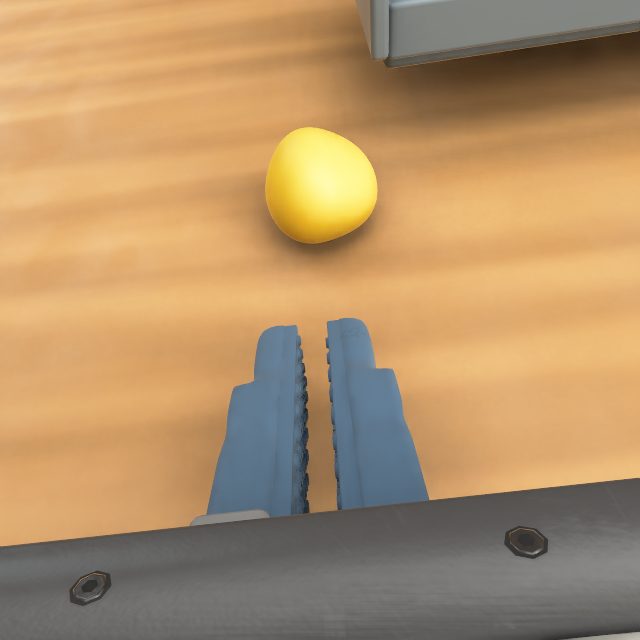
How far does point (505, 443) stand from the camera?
0.171 m

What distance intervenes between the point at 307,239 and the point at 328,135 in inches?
1.38

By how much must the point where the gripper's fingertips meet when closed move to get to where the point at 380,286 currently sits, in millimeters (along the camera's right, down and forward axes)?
(22, -21, 42)

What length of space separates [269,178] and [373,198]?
0.036 meters

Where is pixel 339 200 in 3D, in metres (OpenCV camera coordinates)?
(0.006, -0.039, 0.192)

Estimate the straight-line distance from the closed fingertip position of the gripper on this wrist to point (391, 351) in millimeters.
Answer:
36

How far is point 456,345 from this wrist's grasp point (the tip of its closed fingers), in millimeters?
52

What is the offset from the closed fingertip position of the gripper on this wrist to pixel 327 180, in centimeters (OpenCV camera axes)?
(0.3, -5.4, 2.5)

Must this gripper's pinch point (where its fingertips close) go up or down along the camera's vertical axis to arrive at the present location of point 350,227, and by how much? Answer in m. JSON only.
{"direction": "up", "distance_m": 0.041}

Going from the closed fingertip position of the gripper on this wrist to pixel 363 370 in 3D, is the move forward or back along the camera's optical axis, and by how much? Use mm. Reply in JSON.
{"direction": "back", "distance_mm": 33}

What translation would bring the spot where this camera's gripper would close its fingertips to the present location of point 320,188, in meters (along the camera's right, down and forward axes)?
(0.001, -0.051, 0.025)

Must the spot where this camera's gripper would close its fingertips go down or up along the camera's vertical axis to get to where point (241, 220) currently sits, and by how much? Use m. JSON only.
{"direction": "up", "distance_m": 0.048}

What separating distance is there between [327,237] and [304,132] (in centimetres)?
3.5

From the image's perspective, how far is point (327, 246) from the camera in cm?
21.8

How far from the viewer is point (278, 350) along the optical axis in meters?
0.145

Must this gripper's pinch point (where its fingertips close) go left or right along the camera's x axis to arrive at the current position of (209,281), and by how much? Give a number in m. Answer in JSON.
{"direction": "left", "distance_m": 0.039}

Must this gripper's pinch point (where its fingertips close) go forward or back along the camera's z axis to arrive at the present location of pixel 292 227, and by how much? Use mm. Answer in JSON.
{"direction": "forward", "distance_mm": 36}

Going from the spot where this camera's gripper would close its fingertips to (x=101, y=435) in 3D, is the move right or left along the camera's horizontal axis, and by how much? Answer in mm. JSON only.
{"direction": "left", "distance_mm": 67}

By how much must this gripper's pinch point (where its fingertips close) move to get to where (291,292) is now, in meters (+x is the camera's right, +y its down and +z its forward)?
(-0.009, -0.019, 0.044)

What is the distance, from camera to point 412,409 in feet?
0.588
